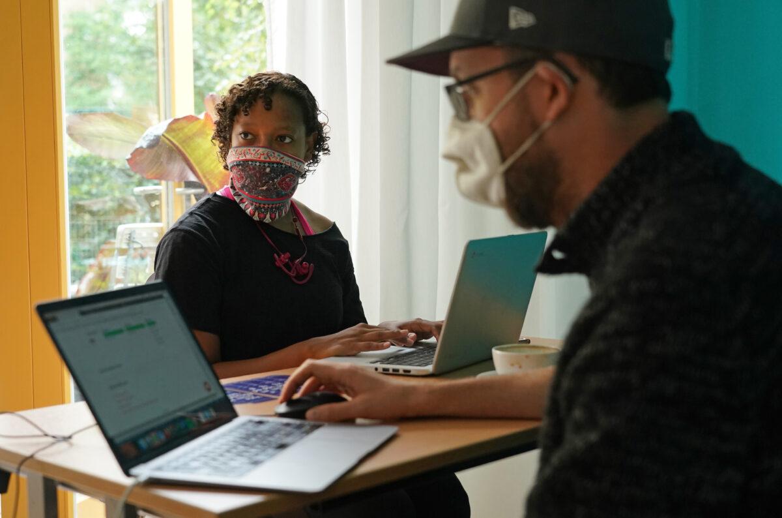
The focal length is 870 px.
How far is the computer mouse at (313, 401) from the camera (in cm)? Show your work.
Opposite edges: (276, 415), (343, 396)
Physical span: about 10.6 cm
Span in pixels = sqrt((343 - 276)^2 + (415 - 396)^2) = 70 px
Depth = focal length * physical span / span in pixels = 870 * 10.6 / 70 = 131.7 cm
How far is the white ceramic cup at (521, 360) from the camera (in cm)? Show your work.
Opposite edges: (492, 360), (559, 352)
Physical span: about 11.5 cm
Span in pixels = sqrt((559 - 492)^2 + (360 - 352)^2) = 67 px
Depth = focal length * physical span / span in pixels = 870 * 11.5 / 67 = 149.3 cm
